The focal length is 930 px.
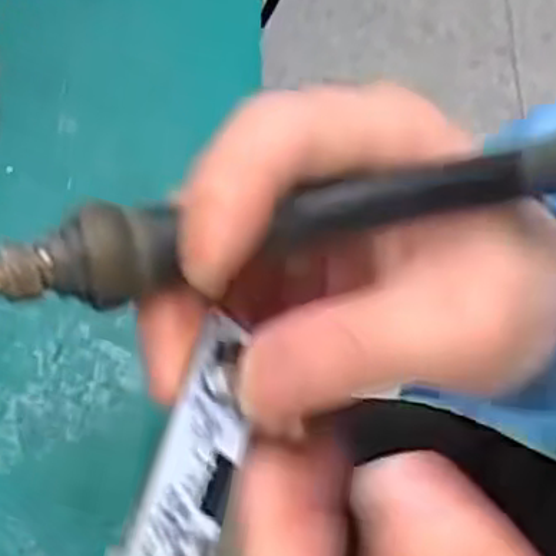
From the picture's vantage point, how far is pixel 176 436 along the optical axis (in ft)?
0.656

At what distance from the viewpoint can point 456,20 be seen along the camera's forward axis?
137.8 cm

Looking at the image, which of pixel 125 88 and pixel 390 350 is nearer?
pixel 390 350

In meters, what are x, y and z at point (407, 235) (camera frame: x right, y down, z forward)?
(0.029, -0.009, 0.222)

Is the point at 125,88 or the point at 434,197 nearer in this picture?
the point at 434,197

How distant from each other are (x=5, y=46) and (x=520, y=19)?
1.141 meters

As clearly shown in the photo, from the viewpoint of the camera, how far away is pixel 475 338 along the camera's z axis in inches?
8.45

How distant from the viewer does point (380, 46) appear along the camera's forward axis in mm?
1345

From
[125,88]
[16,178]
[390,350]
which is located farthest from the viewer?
[125,88]

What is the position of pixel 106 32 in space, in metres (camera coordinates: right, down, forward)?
(-0.067, -0.094, 0.362)

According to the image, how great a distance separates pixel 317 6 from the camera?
4.367ft

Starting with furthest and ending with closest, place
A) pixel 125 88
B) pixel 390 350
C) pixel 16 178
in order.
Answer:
pixel 125 88 → pixel 16 178 → pixel 390 350

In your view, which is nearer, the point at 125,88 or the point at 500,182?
the point at 500,182

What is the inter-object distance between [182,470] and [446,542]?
57mm

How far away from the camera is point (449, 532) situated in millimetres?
198

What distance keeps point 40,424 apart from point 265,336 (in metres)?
0.107

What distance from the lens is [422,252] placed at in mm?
221

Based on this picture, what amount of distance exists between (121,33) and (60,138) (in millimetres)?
62

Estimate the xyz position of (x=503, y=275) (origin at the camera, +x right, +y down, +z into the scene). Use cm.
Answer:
(5.0, 0.0, 21.9)

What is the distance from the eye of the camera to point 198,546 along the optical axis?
188 mm

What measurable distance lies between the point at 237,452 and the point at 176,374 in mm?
23

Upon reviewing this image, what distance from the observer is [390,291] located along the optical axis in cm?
21.7

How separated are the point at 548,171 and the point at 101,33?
203 millimetres
